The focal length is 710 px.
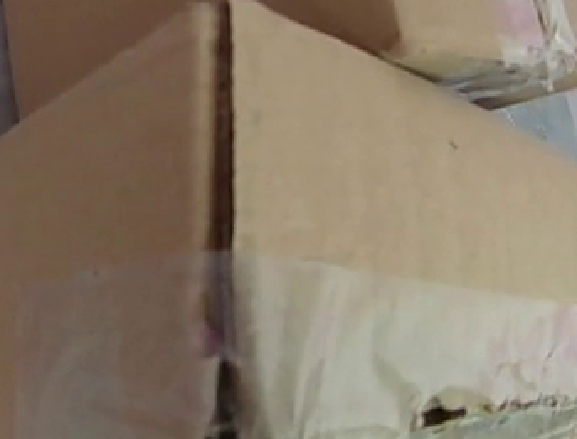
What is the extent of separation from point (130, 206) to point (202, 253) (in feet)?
0.059

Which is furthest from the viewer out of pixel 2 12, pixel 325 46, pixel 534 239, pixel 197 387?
pixel 2 12

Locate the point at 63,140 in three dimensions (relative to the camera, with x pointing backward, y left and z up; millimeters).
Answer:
(-123, 40, 14)

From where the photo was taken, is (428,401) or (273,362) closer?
(273,362)

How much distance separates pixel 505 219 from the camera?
0.144 meters

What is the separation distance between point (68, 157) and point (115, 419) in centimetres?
4.7

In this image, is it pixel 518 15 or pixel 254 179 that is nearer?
pixel 254 179

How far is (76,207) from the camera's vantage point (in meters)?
0.116

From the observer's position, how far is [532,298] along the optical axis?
0.148 m

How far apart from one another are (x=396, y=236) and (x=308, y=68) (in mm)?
31

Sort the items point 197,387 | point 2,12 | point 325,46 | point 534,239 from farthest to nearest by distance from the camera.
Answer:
point 2,12 → point 534,239 → point 325,46 → point 197,387

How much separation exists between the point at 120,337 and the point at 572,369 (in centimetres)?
11.3

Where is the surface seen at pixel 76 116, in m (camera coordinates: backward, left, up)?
(-0.119, 0.037, 0.018)

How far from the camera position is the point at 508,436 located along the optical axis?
134 mm

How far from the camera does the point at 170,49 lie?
0.101 m

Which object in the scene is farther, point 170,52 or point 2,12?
point 2,12

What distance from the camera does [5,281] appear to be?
5.36 inches

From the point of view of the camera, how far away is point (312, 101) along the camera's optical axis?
0.353ft

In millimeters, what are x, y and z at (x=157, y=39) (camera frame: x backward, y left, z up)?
(-104, 20, 27)

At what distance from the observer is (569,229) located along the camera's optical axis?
0.554ft

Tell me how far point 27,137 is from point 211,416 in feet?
0.249

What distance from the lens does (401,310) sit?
113 mm

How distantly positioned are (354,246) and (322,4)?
0.050 m
